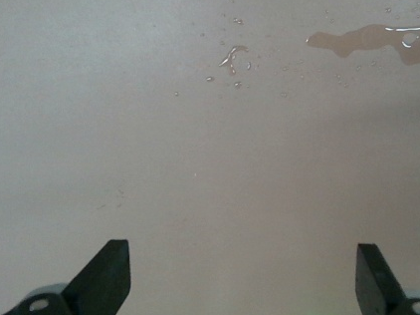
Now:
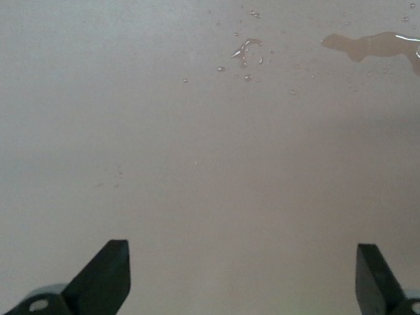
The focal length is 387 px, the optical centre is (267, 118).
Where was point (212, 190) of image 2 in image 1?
[214, 200]
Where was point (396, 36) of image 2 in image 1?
[381, 28]
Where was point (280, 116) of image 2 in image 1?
[273, 119]
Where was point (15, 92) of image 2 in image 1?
[10, 122]
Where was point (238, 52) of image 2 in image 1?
[225, 60]
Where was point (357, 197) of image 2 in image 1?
[360, 193]
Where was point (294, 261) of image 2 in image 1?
[303, 263]
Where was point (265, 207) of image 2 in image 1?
[269, 212]
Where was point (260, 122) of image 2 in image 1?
[254, 127]
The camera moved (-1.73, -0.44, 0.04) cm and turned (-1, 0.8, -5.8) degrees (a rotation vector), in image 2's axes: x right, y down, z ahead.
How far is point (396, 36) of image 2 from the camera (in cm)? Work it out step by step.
Same point in image 1: (381, 28)
Lens distortion: small
Corrected for the turn = (381, 28) rotated by (1, -0.8, 5.8) degrees = (384, 33)
Disparity in x = 384 - 396 = -12 px
Pixels from centre = 384 - 267 = 117 px
Depth = (focal length · move right - pixels from centre · move ahead) / disparity = (387 · (-1.73) - 117 · 0.04) / (-12) = (-669.51 - 4.68) / (-12) = -674.19 / (-12) = 56.2 cm
